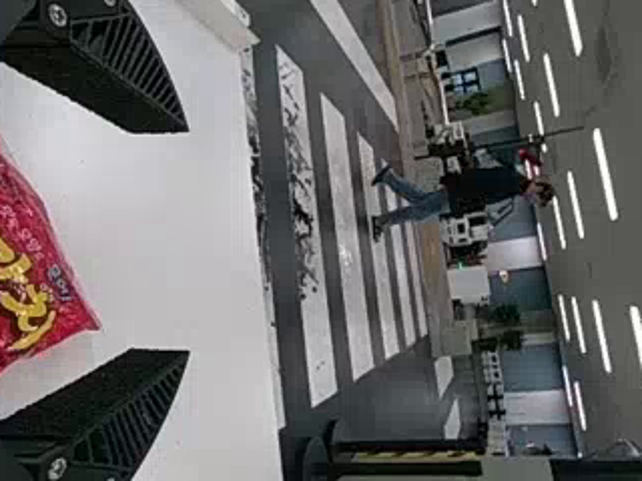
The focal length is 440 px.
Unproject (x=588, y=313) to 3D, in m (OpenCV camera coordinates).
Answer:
(5.217, 1.429, 8.202)

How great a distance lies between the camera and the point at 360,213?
13.042ft

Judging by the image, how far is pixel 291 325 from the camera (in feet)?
7.90

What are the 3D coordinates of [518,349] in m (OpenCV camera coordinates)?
(6.209, 3.440, 13.369)

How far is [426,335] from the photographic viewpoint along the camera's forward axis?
20.062 ft

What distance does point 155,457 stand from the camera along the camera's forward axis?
448 millimetres

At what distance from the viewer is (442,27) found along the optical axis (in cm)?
1283.8

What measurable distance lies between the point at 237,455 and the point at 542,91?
1020.8 cm

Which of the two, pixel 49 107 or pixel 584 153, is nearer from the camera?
pixel 49 107

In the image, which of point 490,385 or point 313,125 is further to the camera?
point 490,385

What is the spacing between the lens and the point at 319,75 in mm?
3531

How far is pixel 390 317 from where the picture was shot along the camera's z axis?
441.1 centimetres

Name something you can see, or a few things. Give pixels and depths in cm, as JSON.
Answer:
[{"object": "red bag", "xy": [21, 269], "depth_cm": 30.0}]

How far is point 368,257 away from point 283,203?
1.61 m

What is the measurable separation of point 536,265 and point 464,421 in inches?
265.08

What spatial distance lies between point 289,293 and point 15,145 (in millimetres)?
2114

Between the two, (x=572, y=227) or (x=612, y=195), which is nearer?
(x=612, y=195)

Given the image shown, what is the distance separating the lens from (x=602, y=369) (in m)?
7.77
